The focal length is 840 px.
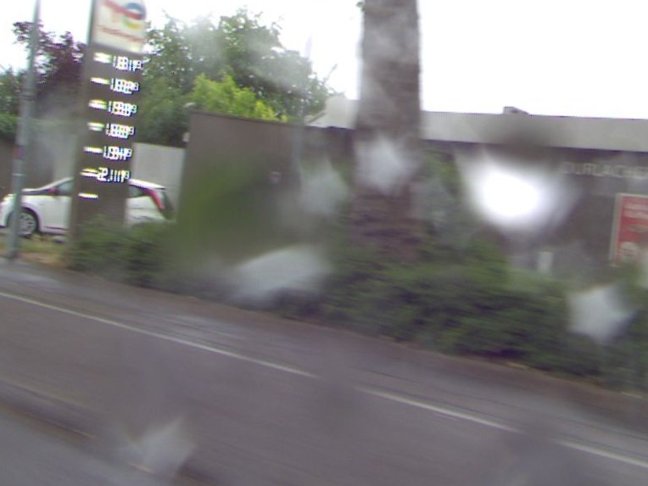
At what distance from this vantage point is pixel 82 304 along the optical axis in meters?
9.47

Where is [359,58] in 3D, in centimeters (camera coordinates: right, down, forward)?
(46, -228, 1065)

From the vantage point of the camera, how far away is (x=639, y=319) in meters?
7.68

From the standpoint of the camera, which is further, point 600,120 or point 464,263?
point 600,120

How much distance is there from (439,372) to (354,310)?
1.88 metres

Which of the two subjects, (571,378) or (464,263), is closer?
(571,378)

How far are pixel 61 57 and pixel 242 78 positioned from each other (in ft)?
50.5

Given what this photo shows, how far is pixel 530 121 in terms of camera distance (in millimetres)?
21900

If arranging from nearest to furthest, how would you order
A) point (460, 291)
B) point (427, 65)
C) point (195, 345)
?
1. point (195, 345)
2. point (460, 291)
3. point (427, 65)

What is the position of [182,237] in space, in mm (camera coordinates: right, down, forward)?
(-1840, -65, 11241)

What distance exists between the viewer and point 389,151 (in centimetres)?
1041

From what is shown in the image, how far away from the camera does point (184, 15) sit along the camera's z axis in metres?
42.7

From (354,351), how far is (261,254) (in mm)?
2853

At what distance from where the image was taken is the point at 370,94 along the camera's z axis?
10.5m

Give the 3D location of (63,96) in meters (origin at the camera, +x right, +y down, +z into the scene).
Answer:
(-8.12, -4.45, 27.04)

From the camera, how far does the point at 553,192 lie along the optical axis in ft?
72.0

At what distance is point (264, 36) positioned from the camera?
44242 mm

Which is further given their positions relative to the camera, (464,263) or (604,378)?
(464,263)

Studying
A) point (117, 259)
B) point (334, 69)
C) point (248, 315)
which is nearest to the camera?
point (248, 315)

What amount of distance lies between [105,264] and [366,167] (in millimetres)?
3831

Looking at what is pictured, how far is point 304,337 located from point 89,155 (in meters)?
6.18

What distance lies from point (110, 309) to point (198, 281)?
61.1 inches

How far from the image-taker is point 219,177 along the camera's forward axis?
23.5 m
